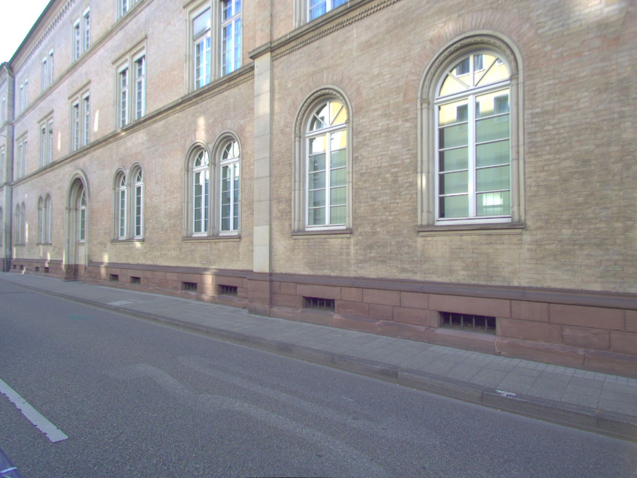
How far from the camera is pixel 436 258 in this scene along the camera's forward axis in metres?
6.41

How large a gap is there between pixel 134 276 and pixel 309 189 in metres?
8.53

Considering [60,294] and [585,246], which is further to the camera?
[60,294]

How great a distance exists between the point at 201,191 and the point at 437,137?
23.7 ft

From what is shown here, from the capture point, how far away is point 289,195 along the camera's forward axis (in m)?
8.52

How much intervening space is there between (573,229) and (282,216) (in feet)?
17.1

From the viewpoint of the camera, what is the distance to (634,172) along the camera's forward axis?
4909mm

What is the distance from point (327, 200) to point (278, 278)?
6.46ft

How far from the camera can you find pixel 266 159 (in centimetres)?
884

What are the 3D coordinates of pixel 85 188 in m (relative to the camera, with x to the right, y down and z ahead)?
(-11.33, -2.39, 18.55)

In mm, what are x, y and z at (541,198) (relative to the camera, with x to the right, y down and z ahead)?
(2945, -524, 5489)

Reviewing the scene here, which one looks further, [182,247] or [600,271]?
[182,247]

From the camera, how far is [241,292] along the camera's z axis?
983 cm

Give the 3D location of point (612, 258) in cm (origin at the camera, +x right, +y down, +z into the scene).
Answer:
(350, 22, 500)

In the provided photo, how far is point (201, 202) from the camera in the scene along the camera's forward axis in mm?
11436

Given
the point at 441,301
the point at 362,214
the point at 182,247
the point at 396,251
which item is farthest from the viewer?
the point at 182,247

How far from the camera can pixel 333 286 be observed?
761 cm

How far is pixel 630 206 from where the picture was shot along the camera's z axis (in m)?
4.91

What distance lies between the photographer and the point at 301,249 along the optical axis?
8190mm

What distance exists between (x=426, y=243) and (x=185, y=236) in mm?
7729

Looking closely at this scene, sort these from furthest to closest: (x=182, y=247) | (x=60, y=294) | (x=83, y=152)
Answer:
(x=83, y=152) → (x=60, y=294) → (x=182, y=247)

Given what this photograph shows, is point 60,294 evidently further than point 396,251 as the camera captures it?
Yes

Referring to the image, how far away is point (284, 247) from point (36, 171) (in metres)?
21.7
